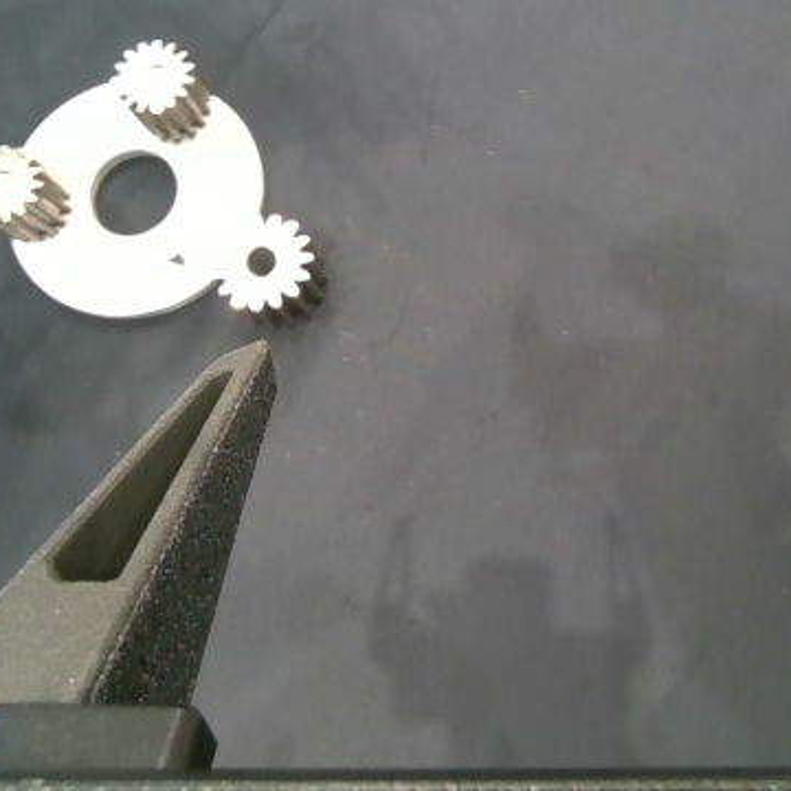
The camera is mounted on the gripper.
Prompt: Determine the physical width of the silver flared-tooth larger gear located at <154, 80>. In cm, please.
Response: 3.8 cm.

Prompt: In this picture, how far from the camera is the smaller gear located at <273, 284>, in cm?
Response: 35.5 cm.

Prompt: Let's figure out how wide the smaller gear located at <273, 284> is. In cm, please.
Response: 4.4 cm.

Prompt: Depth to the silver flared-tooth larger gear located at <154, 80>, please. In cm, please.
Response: 37.0 cm.

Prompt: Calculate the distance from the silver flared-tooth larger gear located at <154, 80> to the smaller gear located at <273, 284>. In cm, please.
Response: 12.9 cm.

